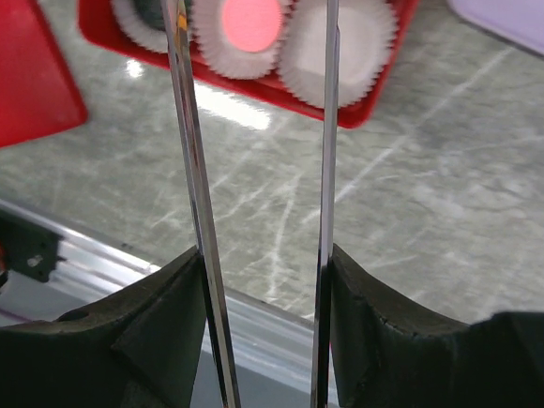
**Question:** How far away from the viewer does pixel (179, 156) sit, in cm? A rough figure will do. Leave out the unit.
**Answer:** 33

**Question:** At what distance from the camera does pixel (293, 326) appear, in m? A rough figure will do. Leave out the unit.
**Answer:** 0.39

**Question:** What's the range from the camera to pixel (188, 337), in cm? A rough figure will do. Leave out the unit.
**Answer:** 11

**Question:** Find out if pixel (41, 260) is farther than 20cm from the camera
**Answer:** yep

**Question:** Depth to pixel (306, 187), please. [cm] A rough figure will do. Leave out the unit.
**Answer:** 32

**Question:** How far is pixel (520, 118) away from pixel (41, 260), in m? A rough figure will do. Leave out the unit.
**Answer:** 0.48

